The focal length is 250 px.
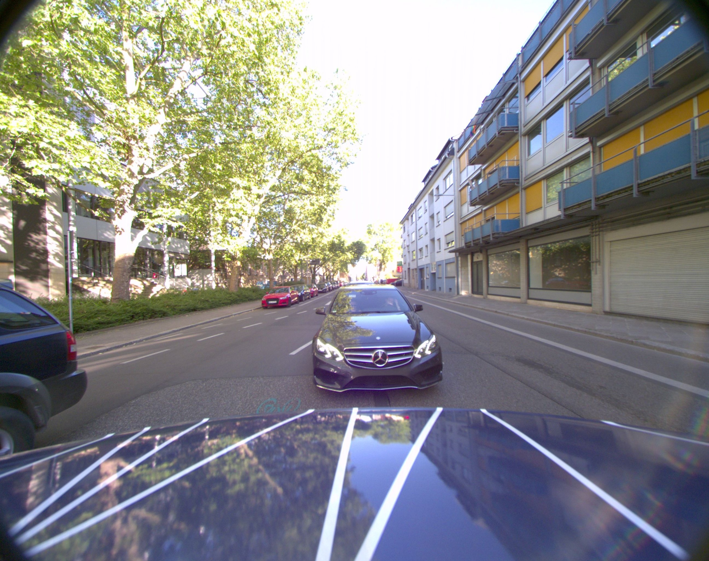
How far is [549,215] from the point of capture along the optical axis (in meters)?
11.3

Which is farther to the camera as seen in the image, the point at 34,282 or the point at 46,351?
the point at 34,282

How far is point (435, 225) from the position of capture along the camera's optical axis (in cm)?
2759

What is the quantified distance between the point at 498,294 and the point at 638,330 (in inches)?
341

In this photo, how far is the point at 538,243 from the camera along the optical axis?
473 inches

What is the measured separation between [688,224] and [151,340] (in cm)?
1582

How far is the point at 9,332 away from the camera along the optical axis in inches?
84.7

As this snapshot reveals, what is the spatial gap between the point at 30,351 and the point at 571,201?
1242 centimetres

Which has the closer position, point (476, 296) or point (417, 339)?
point (417, 339)

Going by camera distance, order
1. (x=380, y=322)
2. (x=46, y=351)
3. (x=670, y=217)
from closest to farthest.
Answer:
(x=46, y=351), (x=380, y=322), (x=670, y=217)

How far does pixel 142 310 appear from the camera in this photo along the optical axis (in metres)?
10.1

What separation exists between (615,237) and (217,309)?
18929 mm

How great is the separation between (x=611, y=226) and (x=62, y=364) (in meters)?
13.4

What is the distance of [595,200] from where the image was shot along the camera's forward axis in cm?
753

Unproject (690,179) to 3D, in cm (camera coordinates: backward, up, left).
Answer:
(-539, 223, -726)

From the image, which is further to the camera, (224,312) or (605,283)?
(224,312)

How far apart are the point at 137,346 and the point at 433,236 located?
2707 centimetres

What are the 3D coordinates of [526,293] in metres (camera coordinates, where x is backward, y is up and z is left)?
(-12.89, -0.52, -8.84)

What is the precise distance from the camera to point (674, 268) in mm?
6878

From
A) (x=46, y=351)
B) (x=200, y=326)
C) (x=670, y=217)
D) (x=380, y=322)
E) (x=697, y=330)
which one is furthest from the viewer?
(x=200, y=326)

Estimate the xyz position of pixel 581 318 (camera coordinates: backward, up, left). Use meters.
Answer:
(-9.13, -1.29, -8.29)

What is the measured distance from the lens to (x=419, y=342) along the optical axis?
3.43 metres

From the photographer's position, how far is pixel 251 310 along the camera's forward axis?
15.5 m
